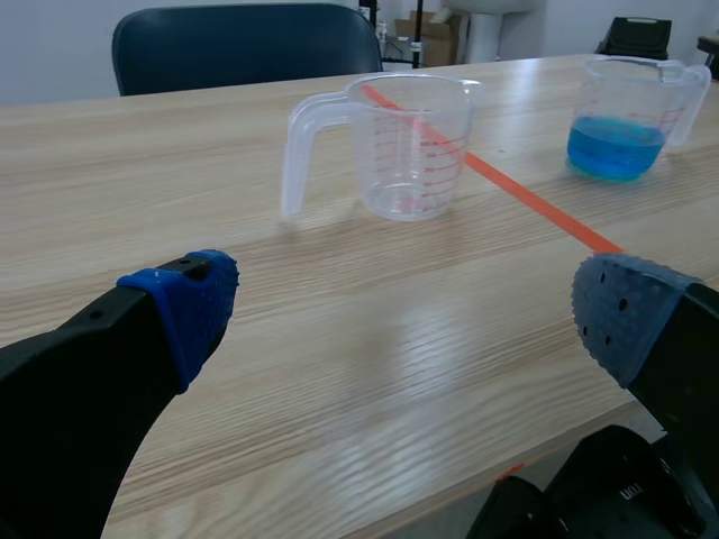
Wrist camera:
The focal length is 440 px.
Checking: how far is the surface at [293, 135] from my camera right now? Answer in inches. 11.7in
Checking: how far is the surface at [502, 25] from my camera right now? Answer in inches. 96.8in
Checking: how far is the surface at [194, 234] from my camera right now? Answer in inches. 12.5in
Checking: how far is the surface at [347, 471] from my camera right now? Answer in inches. 7.2in
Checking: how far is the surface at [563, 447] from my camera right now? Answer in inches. 7.8in
